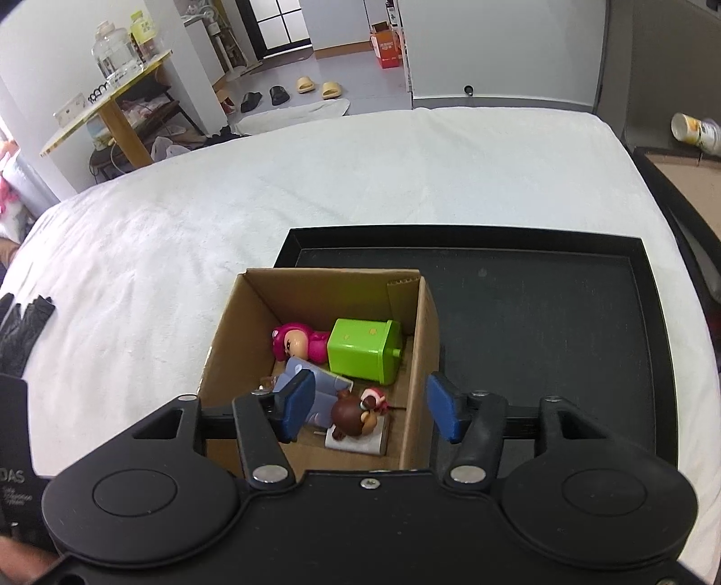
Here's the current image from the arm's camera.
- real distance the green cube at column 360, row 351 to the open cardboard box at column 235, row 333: 10 cm
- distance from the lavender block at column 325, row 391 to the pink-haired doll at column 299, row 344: 5 cm
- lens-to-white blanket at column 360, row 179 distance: 44 cm
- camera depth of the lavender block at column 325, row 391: 23 cm
